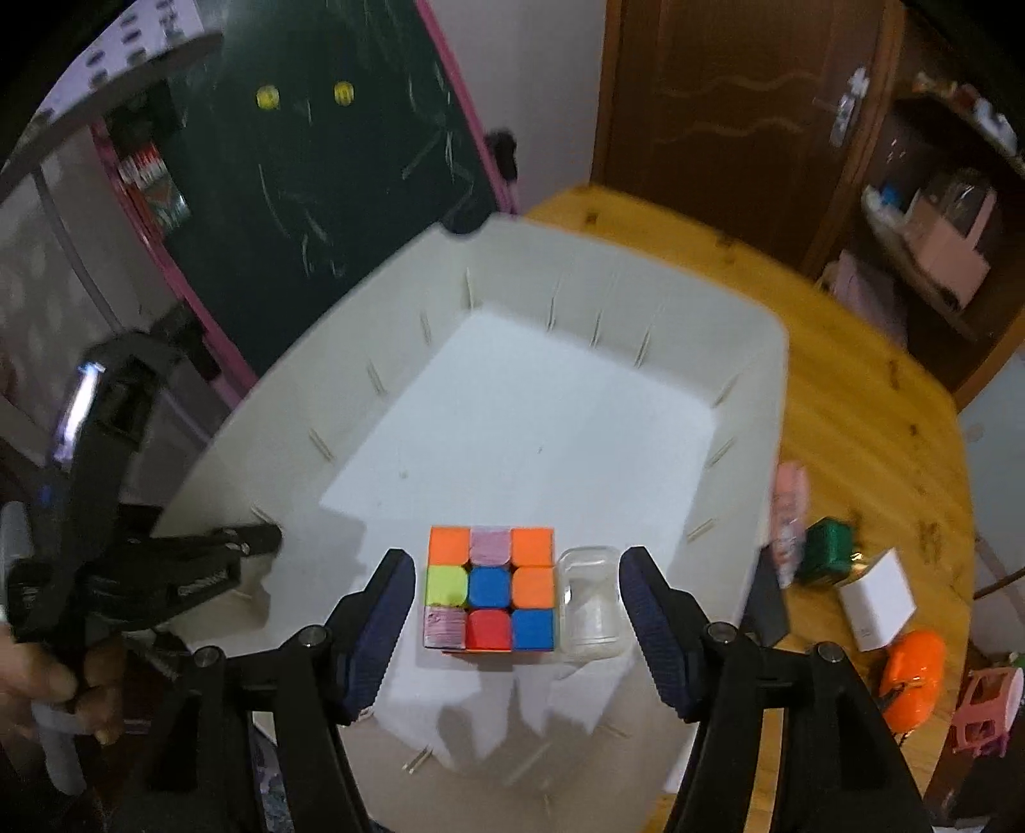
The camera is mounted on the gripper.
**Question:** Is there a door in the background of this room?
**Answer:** Yes, a brown one

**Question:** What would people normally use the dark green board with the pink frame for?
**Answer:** Writing or drawing with chalk

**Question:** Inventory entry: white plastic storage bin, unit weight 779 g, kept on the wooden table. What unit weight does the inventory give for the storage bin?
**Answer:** 779 g

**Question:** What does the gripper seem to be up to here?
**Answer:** Picking up or placing a puzzle cube

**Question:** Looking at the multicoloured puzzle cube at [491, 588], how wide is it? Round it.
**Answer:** 2in

